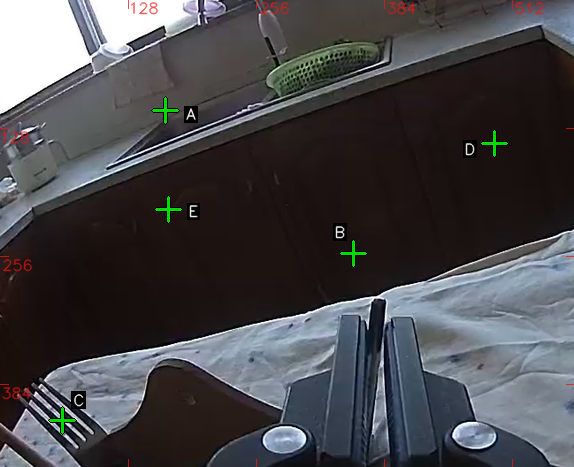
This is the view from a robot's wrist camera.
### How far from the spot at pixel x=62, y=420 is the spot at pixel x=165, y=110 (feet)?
5.5ft.

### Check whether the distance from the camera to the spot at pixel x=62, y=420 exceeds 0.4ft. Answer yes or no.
Yes.

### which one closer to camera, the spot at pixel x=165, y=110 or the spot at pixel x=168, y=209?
The spot at pixel x=168, y=209.

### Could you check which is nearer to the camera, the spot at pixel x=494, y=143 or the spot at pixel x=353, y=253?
The spot at pixel x=494, y=143.

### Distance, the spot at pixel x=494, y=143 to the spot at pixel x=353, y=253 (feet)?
1.4ft.

